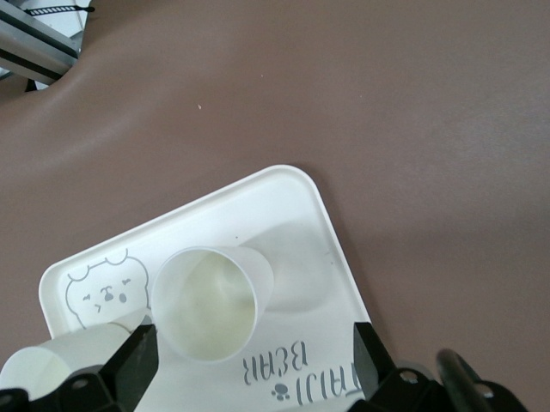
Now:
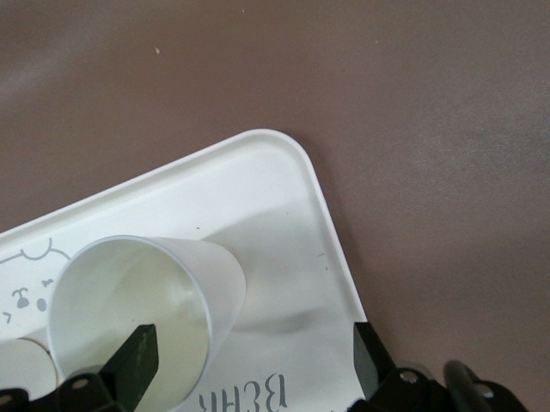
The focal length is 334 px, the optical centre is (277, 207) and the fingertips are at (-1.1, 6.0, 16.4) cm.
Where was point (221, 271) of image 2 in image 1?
[257, 267]
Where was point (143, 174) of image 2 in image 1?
[194, 200]
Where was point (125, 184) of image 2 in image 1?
[182, 208]
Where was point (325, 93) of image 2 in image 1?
[325, 136]
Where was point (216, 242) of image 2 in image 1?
[251, 247]
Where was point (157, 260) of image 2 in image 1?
[212, 262]
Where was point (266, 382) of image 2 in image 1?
[292, 347]
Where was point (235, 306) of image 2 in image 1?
[267, 293]
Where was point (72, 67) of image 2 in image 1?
[138, 122]
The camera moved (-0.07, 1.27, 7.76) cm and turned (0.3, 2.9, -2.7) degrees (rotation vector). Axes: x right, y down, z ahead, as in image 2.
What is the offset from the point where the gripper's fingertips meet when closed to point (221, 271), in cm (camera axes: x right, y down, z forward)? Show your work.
Match in image 1: (257, 267)
Lens distortion: small
With the camera's turn undone = (257, 267) rotated by (-0.3, -2.9, 2.7) degrees = (237, 268)
Disparity in x = 237 - 221 = 16 px
Pixels from centre = 237 - 277 = -40 px
Depth = (focal length * move right - pixels from centre * move ahead) / disparity = (334 * (-0.07) - (-40) * 7.76) / 16 = (-23.38 - (-310.4)) / 16 = 287.02 / 16 = 17.9 cm
Right of the camera = (x - centre x) * depth / focal length = (221 - 277) * 17.9 / 334 = -3.0 cm
Down from the camera = (y - centre y) * depth / focal length = (271 - 207) * 17.9 / 334 = 3.4 cm
From the fingertips = (right, down, depth) - fingertips = (-3.0, 3.4, 17.9) - (-1.1, 6.0, 16.4) = (-1.9, -2.6, 1.5) cm
Would the fingertips close on that exact spot? no
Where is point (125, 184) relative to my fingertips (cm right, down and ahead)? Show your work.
Match in image 1: (182, 208)
Lens distortion: small
With the camera's turn undone = (182, 208) rotated by (-0.3, -2.9, 2.7) degrees = (163, 205)
Disparity in x = 163 - 125 = 38 px
Pixels from centre = 163 - 277 = -114 px
Depth = (focal length * move right - pixels from centre * move ahead) / disparity = (334 * (-0.07) - (-114) * 7.76) / 38 = (-23.38 - (-884.64)) / 38 = 861.26 / 38 = 22.7 cm
Right of the camera = (x - centre x) * depth / focal length = (125 - 277) * 22.7 / 334 = -10.3 cm
Down from the camera = (y - centre y) * depth / focal length = (184 - 207) * 22.7 / 334 = -1.6 cm
From the fingertips = (right, down, depth) - fingertips = (-10.3, -1.6, 22.7) - (-1.1, 6.0, 16.4) = (-9.2, -7.6, 6.3) cm
Would the fingertips close on that exact spot? no
